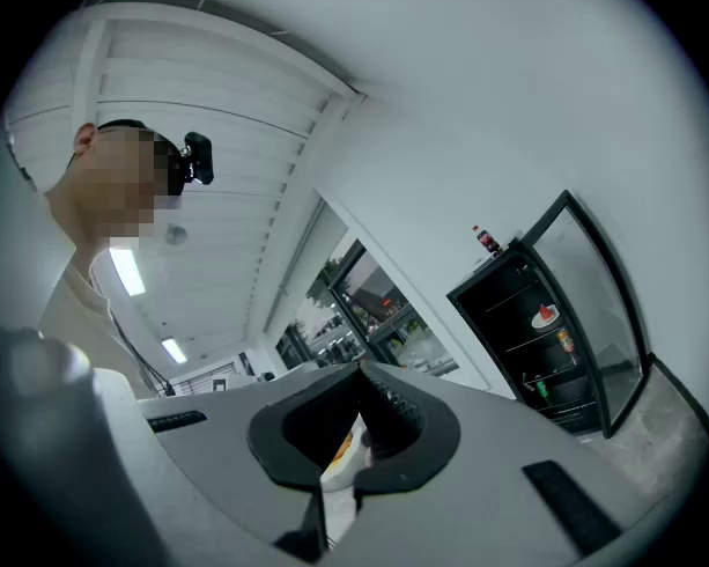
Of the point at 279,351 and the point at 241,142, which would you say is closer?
the point at 241,142

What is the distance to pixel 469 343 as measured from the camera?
0.995 m

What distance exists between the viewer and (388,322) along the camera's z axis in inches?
67.42

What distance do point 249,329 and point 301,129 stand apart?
389.4cm

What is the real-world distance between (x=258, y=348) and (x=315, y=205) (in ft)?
11.463

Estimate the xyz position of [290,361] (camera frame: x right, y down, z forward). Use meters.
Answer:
(-1.267, 1.553, 3.223)

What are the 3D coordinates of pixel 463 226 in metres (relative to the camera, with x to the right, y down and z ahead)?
(0.644, -0.339, 0.908)

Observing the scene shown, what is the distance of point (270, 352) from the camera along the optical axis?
3.440 metres

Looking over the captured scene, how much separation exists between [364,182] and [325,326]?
1.829 metres

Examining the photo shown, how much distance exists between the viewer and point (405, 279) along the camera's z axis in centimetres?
119.8

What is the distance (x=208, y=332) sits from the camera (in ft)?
9.098

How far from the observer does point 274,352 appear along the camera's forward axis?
11.440ft

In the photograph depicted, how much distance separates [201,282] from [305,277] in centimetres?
149.7

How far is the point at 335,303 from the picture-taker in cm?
202.8

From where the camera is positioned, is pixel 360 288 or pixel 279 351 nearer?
pixel 360 288

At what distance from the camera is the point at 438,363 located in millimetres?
1552

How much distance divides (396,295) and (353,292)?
1.718 feet

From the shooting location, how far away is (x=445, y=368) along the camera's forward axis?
143.1cm

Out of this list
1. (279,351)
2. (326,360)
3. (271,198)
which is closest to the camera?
(271,198)

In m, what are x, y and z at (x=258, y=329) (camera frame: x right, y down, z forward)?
(-2.084, 0.996, 3.487)

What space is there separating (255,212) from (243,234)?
0.330 m

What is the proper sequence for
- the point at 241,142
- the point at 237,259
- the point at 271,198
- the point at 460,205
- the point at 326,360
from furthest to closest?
1. the point at 326,360
2. the point at 237,259
3. the point at 271,198
4. the point at 241,142
5. the point at 460,205

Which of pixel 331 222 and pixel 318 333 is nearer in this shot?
pixel 331 222
